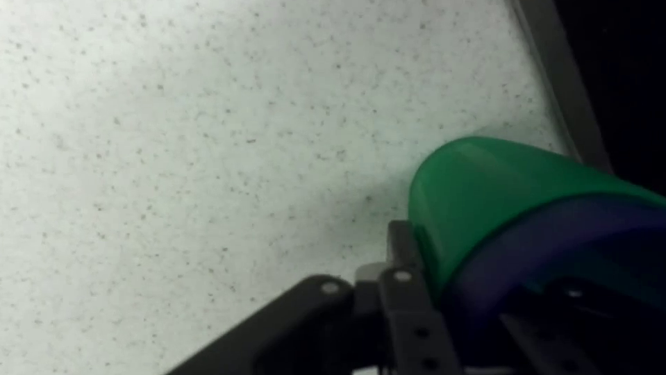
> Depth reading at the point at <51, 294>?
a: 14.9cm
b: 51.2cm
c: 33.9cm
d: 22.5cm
d
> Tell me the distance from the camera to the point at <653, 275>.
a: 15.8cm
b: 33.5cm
a
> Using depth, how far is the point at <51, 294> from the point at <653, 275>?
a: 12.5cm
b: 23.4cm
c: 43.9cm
b
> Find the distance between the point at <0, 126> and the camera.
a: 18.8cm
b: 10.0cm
a
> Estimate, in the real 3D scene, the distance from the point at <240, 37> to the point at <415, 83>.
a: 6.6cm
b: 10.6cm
a
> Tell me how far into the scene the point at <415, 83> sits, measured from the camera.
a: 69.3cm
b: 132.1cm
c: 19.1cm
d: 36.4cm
c
